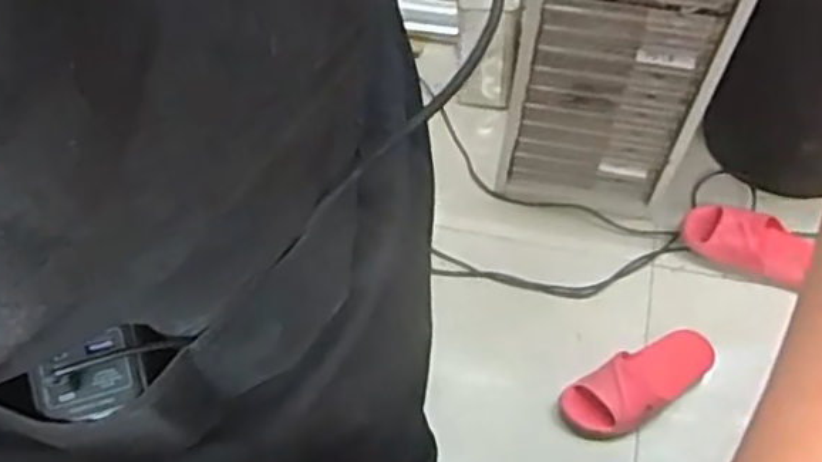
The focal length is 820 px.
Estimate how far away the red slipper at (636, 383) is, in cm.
126.5
